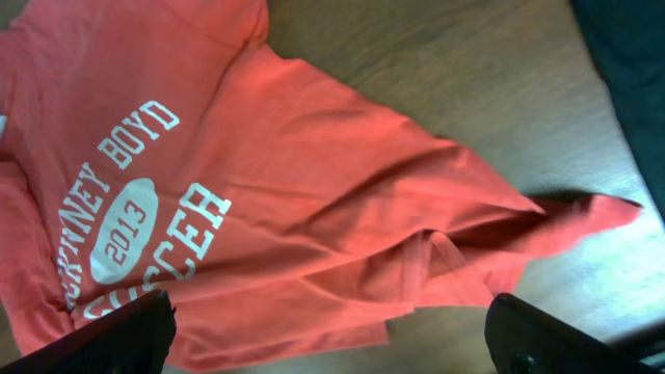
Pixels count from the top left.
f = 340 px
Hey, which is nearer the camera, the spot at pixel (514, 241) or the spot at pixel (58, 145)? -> the spot at pixel (514, 241)
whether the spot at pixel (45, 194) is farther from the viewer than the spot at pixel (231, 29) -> yep
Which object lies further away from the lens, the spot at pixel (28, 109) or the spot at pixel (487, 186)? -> the spot at pixel (28, 109)
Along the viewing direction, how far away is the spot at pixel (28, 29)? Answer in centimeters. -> 38.1 cm
